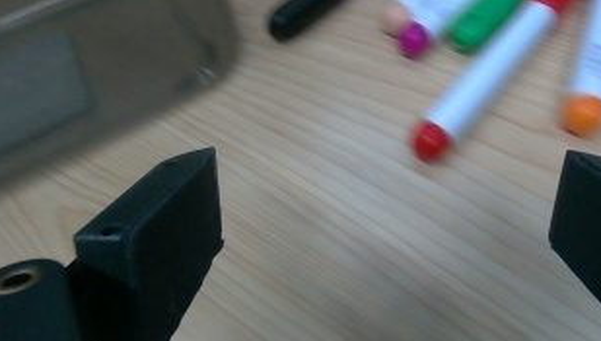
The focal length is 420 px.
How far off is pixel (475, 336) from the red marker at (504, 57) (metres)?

About 0.106m.

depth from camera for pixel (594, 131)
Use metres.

About 0.149m.

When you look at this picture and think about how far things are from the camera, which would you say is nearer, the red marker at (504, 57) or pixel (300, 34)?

The red marker at (504, 57).

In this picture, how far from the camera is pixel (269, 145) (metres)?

About 0.178m.

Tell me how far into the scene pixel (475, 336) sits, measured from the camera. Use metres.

About 0.124m.

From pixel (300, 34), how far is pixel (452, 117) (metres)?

About 0.096m.

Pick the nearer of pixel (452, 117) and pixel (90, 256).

Pixel (90, 256).

